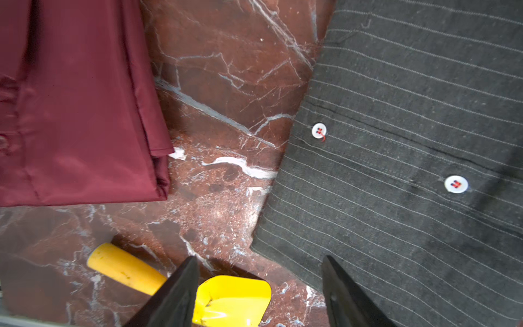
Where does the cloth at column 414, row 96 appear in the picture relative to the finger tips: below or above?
Above

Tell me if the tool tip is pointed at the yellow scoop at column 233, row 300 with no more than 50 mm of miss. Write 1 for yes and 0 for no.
0

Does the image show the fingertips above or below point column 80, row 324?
Above

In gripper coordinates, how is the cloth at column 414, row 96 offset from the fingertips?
113 mm right; 69 mm up; 75 mm forward

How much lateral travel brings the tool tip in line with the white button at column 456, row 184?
144 mm right

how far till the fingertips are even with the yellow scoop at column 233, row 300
52 mm

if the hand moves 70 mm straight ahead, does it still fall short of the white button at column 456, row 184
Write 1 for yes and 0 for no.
0

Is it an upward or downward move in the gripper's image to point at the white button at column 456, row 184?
Up

